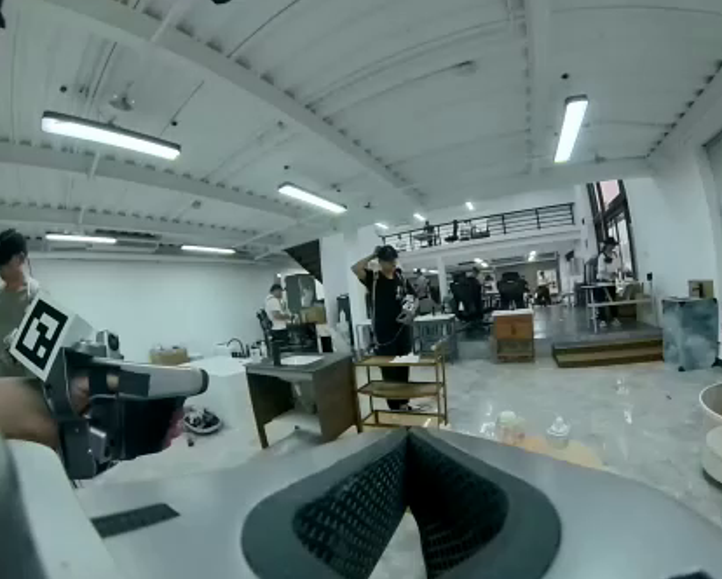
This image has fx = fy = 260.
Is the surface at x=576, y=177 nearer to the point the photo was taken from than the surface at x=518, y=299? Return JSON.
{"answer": true}
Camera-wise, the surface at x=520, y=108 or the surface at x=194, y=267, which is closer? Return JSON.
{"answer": "surface at x=520, y=108"}
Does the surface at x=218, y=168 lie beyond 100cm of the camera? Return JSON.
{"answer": true}
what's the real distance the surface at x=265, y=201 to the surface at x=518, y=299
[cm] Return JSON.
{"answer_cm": 455}
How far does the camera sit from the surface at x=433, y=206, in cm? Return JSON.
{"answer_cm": 437}
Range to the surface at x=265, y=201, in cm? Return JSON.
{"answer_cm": 408}
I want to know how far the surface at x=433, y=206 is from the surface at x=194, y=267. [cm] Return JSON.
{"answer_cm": 522}
